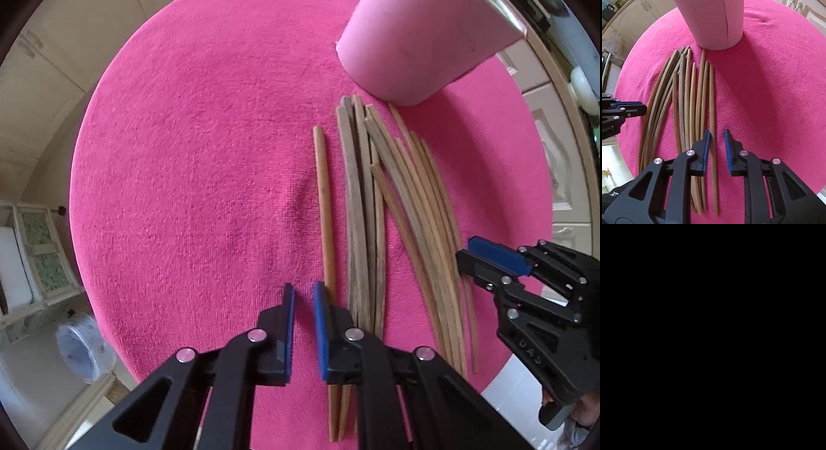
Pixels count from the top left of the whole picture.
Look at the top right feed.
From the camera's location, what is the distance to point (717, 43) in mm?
120

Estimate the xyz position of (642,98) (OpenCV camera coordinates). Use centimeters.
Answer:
(-12.4, -2.1, 15.3)

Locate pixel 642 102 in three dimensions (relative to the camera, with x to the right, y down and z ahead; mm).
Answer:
(-122, -14, 152)

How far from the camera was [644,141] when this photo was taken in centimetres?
14.6

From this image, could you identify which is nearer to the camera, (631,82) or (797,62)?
(797,62)

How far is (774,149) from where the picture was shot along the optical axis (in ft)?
0.370

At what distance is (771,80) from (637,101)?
214 millimetres

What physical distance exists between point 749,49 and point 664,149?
19.2cm

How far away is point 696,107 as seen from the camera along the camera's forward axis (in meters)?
0.131

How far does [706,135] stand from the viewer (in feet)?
0.366

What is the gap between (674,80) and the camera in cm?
13.9

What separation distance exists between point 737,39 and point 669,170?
0.568 ft

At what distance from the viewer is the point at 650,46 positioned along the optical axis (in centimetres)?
16.3

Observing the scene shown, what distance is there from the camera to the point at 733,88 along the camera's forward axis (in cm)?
12.8

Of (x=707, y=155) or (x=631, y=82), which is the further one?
(x=631, y=82)

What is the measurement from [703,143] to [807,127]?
0.459 feet
